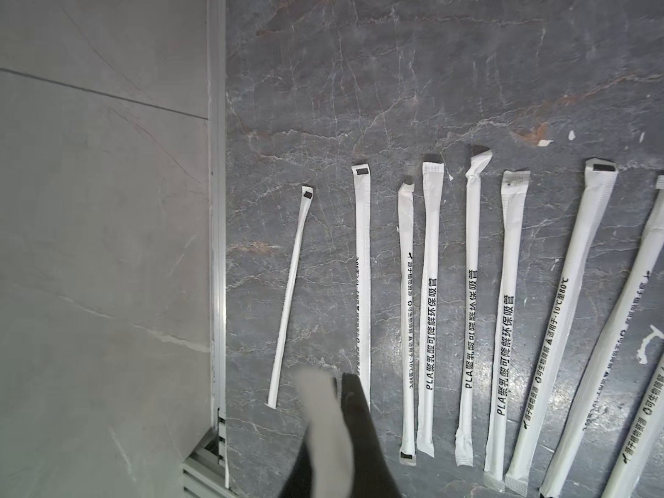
Point (301, 313) is how far from the camera, in cm?
Answer: ~28.0 cm.
Depth ordering question: point (462, 350) in front of point (194, 423) relative to the camera? Yes or no?
Answer: Yes.
For my depth test, please say which of point (176, 269) and point (413, 437) is the farther object.
Answer: Point (176, 269).
